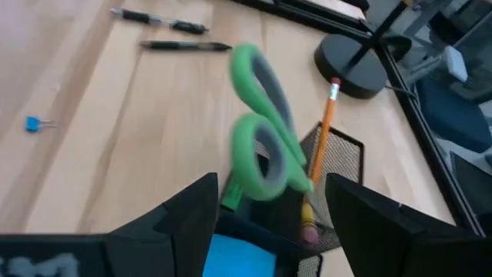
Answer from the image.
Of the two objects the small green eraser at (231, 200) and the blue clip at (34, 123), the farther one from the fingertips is the blue clip.
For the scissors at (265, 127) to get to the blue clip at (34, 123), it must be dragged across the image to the left.
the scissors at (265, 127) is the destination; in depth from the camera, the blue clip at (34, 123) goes closer
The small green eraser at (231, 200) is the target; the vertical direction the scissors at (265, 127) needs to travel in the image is down.
